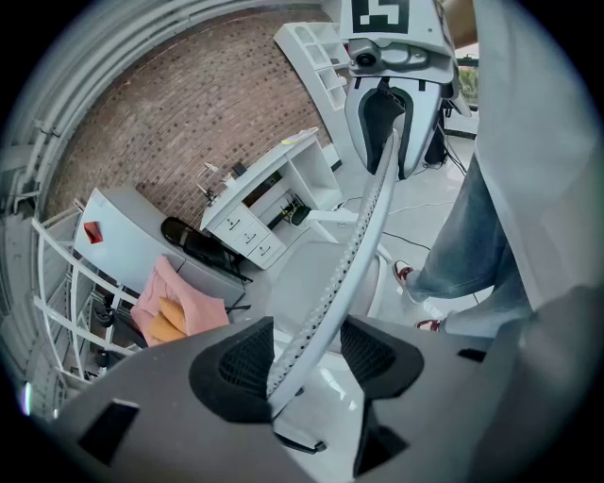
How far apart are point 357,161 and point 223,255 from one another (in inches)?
76.26

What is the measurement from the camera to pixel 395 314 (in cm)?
66.4

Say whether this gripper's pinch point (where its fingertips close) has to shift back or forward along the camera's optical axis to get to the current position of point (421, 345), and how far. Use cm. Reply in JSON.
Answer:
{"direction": "back", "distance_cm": 6.9}

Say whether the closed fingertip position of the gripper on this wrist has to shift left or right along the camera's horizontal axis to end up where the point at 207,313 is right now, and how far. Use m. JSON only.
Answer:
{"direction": "left", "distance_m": 0.603}

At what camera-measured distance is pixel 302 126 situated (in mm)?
1415

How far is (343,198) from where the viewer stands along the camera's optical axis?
1.45m

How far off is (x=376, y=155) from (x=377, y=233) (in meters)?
0.10

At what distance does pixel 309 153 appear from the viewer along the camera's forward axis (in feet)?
4.06

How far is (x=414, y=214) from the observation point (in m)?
0.91

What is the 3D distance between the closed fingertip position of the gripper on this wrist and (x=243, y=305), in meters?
1.42

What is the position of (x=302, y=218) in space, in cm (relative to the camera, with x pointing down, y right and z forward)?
(-27.5, -1.7, 157.0)

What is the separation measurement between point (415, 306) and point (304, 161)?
158.1 cm

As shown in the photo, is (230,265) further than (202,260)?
Yes

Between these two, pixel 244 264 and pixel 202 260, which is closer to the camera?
pixel 202 260

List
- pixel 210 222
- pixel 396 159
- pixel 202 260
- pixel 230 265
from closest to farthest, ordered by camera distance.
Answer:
1. pixel 396 159
2. pixel 210 222
3. pixel 202 260
4. pixel 230 265

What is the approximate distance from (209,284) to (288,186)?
1278 millimetres

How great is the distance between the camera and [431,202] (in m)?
0.88

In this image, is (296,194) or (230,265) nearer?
(230,265)

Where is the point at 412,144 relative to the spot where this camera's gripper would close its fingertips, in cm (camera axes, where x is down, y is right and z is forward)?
(-13.9, 8.6, -1.9)

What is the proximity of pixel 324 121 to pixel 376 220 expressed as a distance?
204.5cm

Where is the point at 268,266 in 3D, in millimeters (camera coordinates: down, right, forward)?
(235, -353, 1382)

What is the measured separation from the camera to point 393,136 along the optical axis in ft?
0.42

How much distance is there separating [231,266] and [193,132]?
1.36m

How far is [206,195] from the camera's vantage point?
3.575 feet

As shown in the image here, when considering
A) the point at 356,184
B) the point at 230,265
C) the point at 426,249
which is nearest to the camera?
the point at 426,249

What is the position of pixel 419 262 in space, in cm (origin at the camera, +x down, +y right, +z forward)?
(12.2, 71.2, 73.3)

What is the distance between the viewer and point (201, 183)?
3.840 ft
